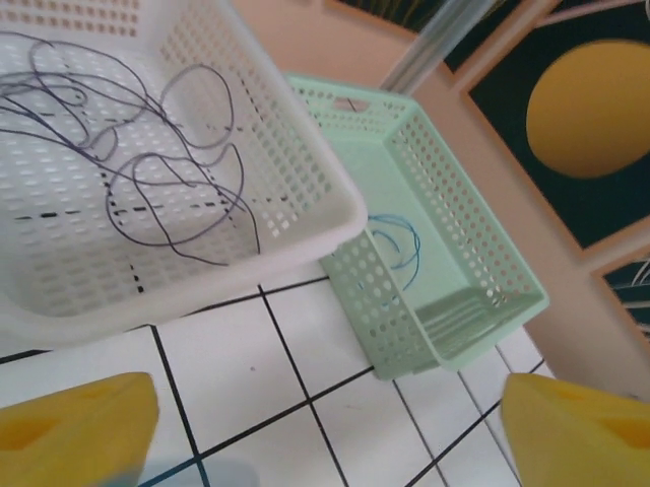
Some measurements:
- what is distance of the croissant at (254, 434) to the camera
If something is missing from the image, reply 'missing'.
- missing
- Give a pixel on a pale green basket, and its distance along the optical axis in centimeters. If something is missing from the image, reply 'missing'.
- (477, 212), 53.8cm
